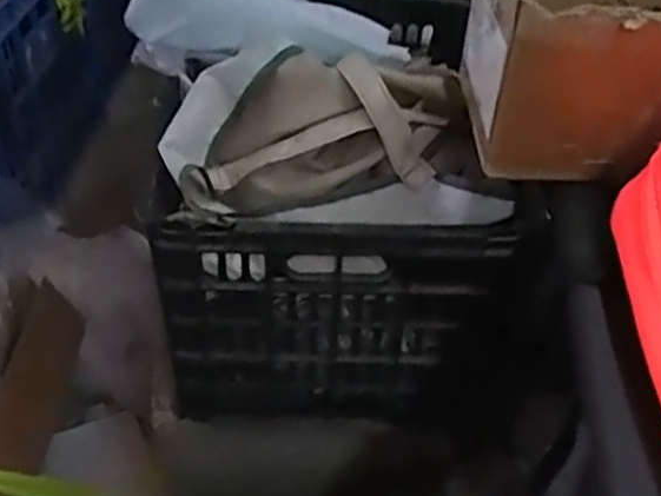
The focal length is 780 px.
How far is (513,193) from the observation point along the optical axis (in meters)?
0.694

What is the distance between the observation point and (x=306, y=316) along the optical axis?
0.725m

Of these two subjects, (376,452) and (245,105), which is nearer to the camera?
(245,105)

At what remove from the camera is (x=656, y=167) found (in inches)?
21.27

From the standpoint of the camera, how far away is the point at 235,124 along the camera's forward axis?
0.744m

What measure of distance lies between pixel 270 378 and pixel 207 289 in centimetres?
13.9

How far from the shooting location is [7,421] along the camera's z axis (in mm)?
1208

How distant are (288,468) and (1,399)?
1.767ft

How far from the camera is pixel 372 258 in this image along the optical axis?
0.669m

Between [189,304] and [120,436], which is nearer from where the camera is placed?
[189,304]

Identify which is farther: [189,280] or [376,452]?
[376,452]

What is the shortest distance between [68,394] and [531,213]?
0.842 meters

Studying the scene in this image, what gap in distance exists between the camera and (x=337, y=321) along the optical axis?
2.390 feet

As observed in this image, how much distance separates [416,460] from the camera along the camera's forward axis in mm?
889

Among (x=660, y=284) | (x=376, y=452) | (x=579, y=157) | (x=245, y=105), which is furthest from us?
(x=376, y=452)

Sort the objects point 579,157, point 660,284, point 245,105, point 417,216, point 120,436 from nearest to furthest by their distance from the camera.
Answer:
point 660,284 → point 579,157 → point 417,216 → point 245,105 → point 120,436

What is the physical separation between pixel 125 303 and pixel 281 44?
0.636 metres

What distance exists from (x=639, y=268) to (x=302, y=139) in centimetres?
33.6

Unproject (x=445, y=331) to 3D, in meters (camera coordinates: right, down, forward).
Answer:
(0.109, 0.079, 0.736)

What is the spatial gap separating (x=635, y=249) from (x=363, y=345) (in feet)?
0.994

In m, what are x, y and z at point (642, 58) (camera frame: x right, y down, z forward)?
(0.220, -0.134, 0.546)

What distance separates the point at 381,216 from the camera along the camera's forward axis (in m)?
0.666

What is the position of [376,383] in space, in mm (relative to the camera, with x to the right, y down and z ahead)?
(47, 138, 793)
